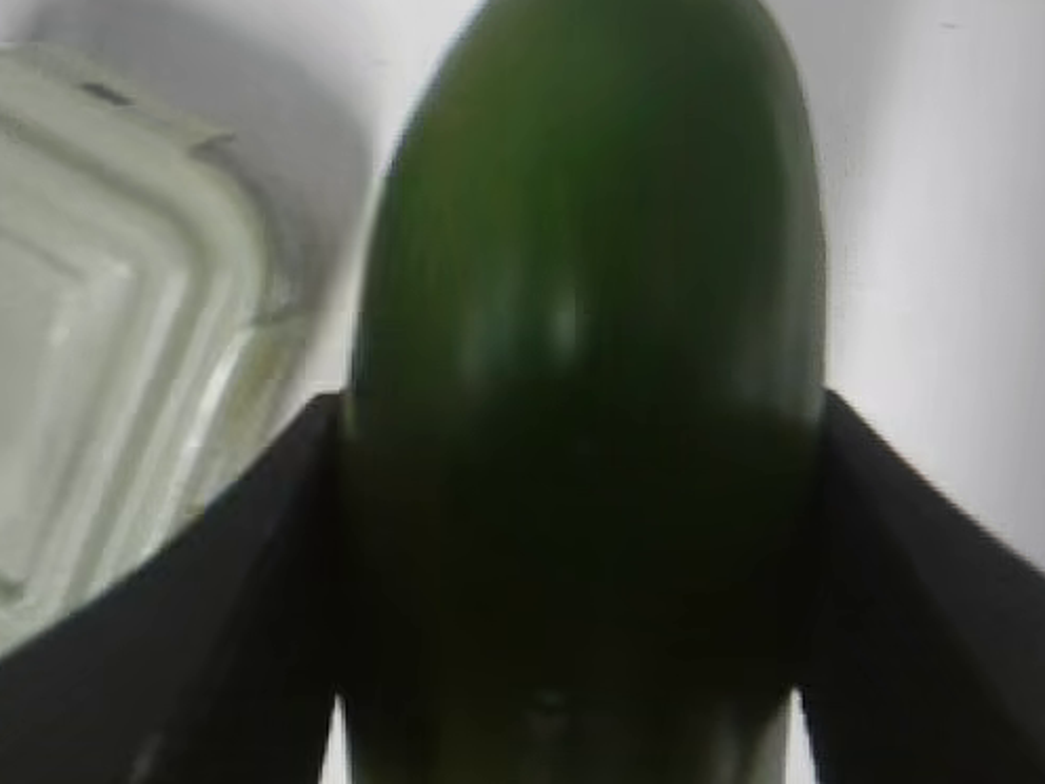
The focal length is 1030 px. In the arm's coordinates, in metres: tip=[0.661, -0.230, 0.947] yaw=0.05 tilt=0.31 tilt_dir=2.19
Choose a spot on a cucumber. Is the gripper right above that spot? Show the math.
Cucumber: at (584, 344)
Where the gripper would land: (569, 457)
Offset right in the picture ≈ 0.006 m
Offset up in the picture ≈ 0.023 m
Picture right, in the arm's axes = (cos(yaw), sin(yaw)) = (cos(0.05), sin(0.05)) = (0.999, 0.050)
Picture up, in the arm's axes = (-sin(yaw), cos(yaw)) = (-0.050, 0.999)
Move = offset right · picture right + offset up · picture up = 0.006 · (0.999, 0.050) + 0.023 · (-0.050, 0.999) = (0.005, 0.023) m
Goal = tip + move = (0.661, -0.230) + (0.005, 0.023) = (0.666, -0.207) m
Distance to move = √(0.005² + 0.023²) = 0.024 m
Lined up (within 0.02 m)? 0.024 ≥ 0.02, so no
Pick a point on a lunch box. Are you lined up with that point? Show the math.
Lunch box: at (60, 344)
Where the gripper would land: (569, 457)
Offset right in the picture ≈ -0.130 m
Offset up in the picture ≈ -0.017 m (measured parallel to the ground, though from here the point appears above the landing spot)
Picture right, in the arm's axes = (cos(yaw), sin(yaw)) = (cos(0.05), sin(0.05)) = (0.999, 0.050)
Picture up, in the arm's axes = (-sin(yaw), cos(yaw)) = (-0.050, 0.999)
Move = offset right · picture right + offset up · picture up = -0.130 · (0.999, 0.050) + (-0.017) · (-0.050, 0.999) = (-0.129, -0.023) m
Goal = tip + move = (0.661, -0.230) + (-0.129, -0.023) = (0.532, -0.253) m
Distance to move = √((-0.129)² + (-0.023)²) = 0.131 m
Lined up (within 0.02 m)? 0.131 ≥ 0.02, so no
